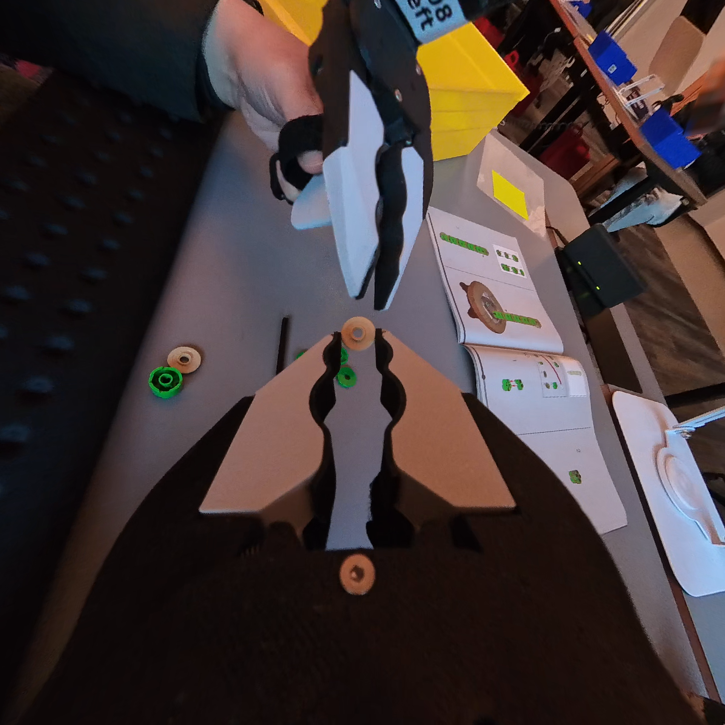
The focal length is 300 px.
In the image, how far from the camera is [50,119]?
0.186 metres

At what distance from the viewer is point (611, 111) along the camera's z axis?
205.1 centimetres

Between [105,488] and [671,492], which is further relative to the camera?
[671,492]

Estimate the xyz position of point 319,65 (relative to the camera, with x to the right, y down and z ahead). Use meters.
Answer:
(-0.019, -0.133, 0.136)

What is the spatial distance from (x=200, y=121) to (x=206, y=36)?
2.07 inches

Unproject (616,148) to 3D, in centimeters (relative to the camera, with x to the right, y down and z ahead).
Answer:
(145.2, -122.6, 174.0)

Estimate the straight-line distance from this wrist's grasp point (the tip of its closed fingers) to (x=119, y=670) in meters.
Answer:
0.129

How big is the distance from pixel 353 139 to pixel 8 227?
0.179 m

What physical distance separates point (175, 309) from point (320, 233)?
0.476ft

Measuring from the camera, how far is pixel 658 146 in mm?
1608

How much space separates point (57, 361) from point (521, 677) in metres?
0.198

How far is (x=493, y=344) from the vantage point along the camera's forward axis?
33.1 cm

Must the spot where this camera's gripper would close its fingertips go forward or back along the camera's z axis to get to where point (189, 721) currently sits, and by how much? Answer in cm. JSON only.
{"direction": "back", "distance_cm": 11.6}

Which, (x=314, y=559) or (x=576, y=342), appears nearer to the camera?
(x=314, y=559)

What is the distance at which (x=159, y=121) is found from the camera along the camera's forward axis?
0.222 meters

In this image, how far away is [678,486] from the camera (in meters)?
0.371

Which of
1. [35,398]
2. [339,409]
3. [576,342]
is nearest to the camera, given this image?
[35,398]

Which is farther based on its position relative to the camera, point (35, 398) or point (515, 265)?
point (515, 265)

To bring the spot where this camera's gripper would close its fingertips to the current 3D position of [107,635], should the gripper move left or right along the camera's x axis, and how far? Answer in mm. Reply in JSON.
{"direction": "left", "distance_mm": 38}

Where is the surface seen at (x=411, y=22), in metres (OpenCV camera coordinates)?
(0.027, -0.190, 0.170)

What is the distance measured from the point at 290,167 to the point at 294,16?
321 mm

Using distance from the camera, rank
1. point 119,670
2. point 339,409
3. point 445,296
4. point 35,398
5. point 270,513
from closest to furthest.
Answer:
point 119,670
point 270,513
point 35,398
point 339,409
point 445,296

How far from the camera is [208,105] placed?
22.6 cm

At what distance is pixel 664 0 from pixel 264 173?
788.7 cm

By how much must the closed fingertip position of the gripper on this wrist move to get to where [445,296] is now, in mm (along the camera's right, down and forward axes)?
(91, -58, 175)

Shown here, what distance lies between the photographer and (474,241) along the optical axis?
402 mm

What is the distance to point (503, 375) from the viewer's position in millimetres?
300
